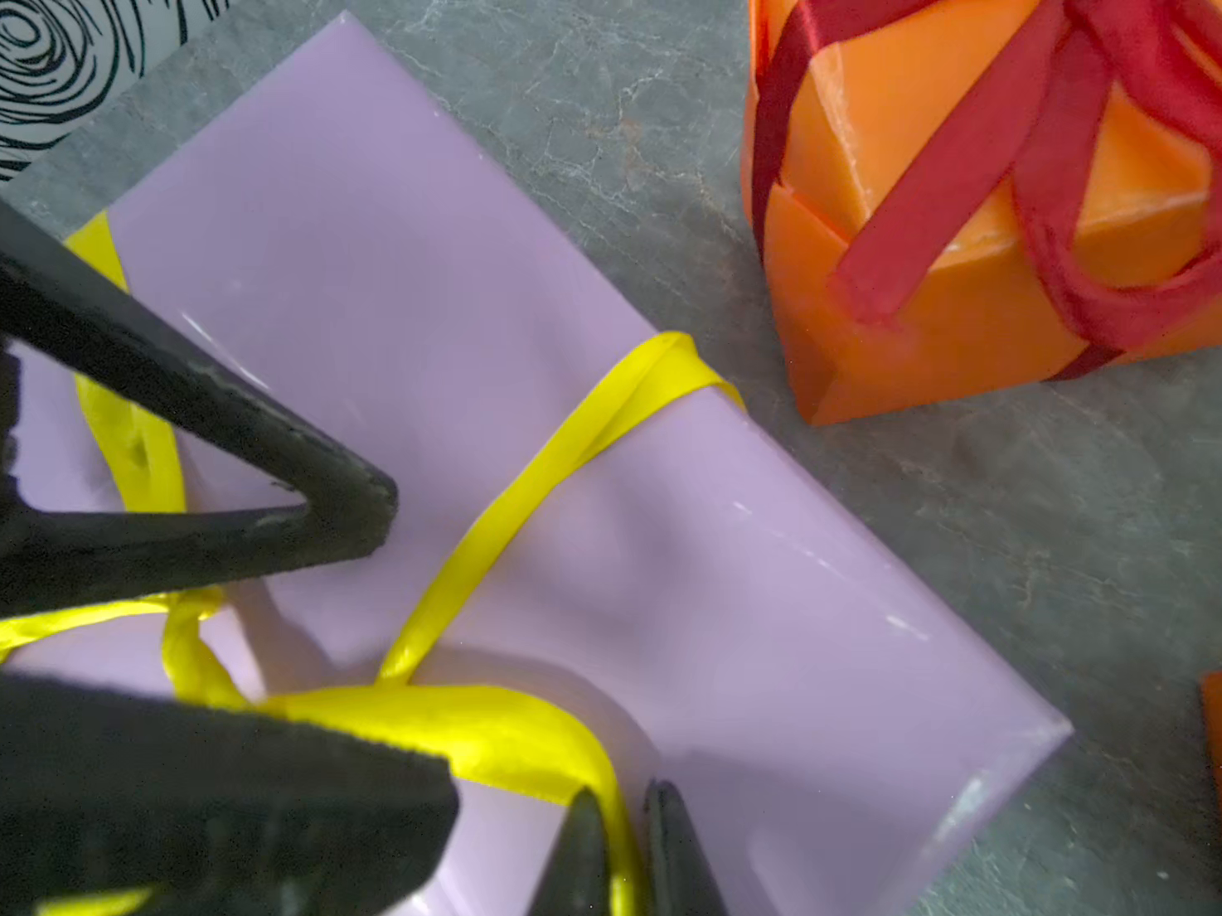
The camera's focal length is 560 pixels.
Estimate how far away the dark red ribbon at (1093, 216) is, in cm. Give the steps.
Physical size ≈ 6.9 cm
Opposite edges: (965, 97), (1195, 311)
Size in pixels = √((1195 - 965)² + (311 - 97)²) = 314 px
Depth = focal length × physical size / size in pixels = 560 × 6.9 / 314 = 12.3 cm
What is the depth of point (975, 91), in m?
0.129
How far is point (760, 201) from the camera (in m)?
0.219
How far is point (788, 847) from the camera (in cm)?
9.2
